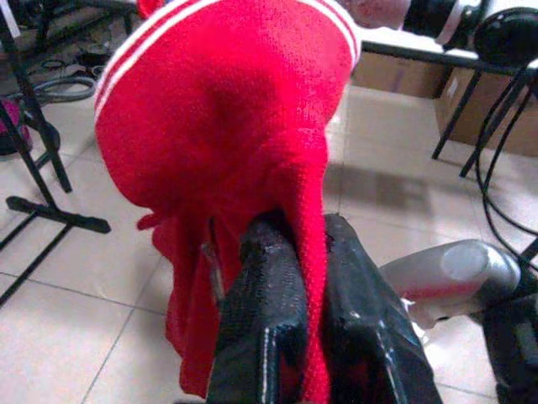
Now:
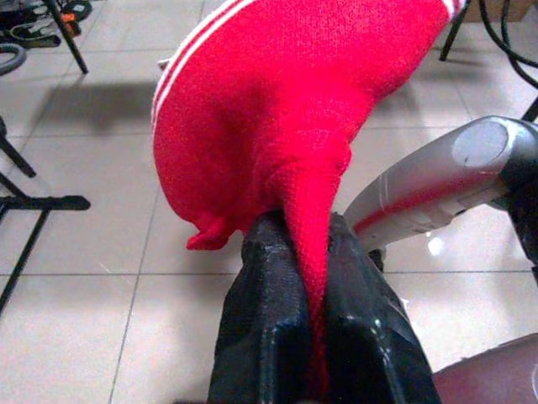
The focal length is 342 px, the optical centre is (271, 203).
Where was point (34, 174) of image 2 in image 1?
[70, 190]
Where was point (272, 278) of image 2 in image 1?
on the gripper
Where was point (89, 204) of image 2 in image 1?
[109, 230]
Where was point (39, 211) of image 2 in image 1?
[64, 225]
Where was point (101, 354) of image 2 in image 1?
[74, 378]
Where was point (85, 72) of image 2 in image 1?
hidden
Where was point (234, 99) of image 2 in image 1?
moved
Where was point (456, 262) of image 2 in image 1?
[444, 374]
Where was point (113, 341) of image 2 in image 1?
[89, 367]
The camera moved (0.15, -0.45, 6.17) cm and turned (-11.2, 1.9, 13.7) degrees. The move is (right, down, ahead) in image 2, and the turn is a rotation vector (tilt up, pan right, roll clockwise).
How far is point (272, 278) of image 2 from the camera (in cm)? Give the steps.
Match in image 1: it moves with the camera, so can't triangulate
Depth by eye ≈ 6.1 cm
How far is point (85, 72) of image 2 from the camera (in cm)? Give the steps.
Match in image 1: hidden, so can't triangulate
Depth by eye ≈ 145.7 cm
